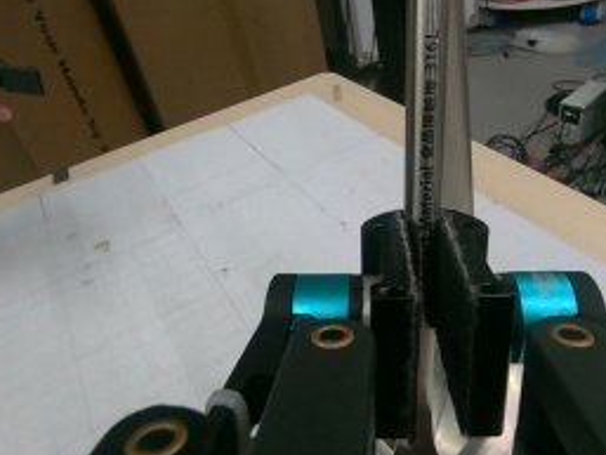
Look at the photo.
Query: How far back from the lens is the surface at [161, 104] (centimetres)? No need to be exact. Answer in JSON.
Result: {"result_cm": 201}
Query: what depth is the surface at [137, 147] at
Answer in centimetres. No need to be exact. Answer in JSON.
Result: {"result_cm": 79}
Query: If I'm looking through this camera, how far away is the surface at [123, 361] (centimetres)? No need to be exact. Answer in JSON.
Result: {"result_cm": 42}
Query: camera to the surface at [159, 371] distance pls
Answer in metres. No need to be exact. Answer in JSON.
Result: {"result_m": 0.40}
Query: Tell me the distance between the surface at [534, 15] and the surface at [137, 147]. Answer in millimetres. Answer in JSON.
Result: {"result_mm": 2791}
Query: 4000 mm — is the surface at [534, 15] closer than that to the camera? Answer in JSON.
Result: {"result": true}
